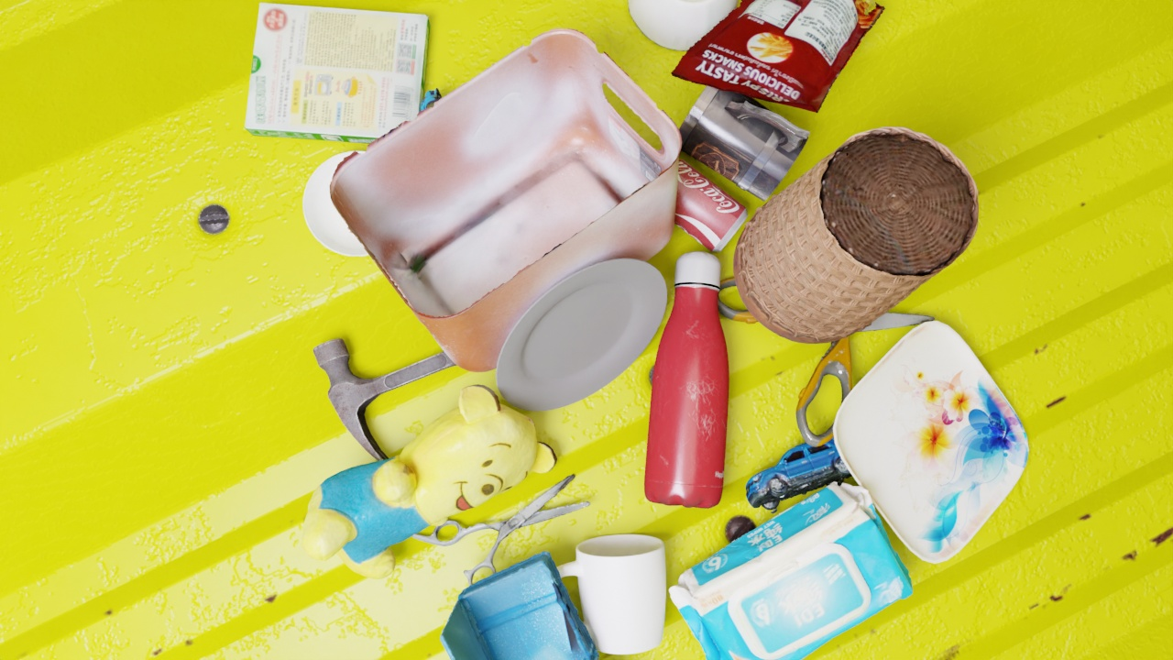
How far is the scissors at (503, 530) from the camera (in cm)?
79.6
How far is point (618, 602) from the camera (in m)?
0.722
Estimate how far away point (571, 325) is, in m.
0.748
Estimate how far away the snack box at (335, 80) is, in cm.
83.6
